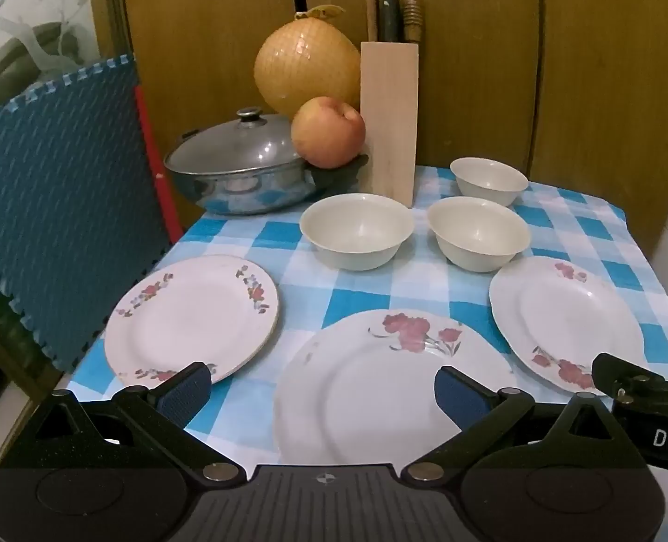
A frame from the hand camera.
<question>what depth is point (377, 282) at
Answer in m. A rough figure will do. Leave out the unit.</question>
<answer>0.35</answer>
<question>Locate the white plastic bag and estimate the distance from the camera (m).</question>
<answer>Not in this picture</answer>
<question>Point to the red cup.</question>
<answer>Red cup not found</answer>
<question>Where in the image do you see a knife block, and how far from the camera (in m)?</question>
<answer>(390, 122), 0.41 m</answer>
